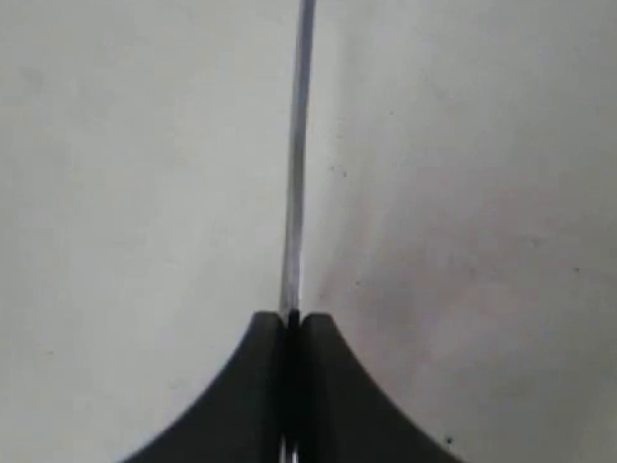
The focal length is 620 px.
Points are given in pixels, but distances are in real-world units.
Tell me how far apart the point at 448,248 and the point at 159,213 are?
0.078 m

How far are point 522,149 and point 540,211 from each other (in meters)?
0.016

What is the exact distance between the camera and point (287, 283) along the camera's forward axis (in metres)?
0.168

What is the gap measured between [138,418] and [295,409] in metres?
0.083

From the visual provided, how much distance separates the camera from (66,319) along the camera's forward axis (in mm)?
178

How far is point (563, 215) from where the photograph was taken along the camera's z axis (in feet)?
0.515

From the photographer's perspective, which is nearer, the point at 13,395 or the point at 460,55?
the point at 460,55

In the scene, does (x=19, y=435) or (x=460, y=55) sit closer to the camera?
(x=460, y=55)

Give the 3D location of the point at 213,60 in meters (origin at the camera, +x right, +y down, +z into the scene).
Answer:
(-0.026, -0.047, 0.167)

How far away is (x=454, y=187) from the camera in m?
0.160

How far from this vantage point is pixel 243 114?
16.7 centimetres

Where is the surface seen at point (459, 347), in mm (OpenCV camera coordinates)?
(38, 29, 163)

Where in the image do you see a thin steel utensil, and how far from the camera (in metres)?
(301, 114), 0.164 metres

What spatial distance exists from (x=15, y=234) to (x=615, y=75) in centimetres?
16.5

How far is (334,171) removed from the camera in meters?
0.164

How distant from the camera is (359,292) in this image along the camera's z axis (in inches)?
6.51

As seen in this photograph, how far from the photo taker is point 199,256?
17.1 cm
